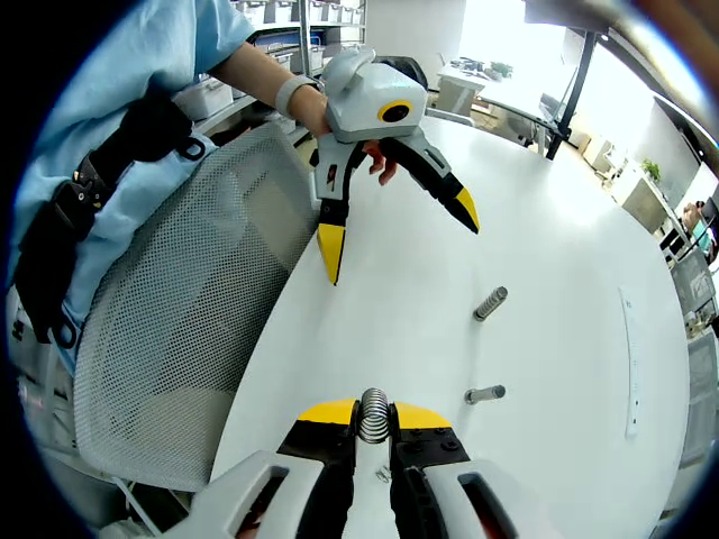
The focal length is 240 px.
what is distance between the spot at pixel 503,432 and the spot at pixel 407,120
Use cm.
About 32 cm.
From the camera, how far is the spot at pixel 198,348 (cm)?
About 21 cm.
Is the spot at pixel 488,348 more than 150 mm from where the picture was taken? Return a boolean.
True
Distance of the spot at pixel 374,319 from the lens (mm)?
About 251 mm.
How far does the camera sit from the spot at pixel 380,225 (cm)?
About 32 cm.
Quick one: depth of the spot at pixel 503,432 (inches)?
About 7 in.
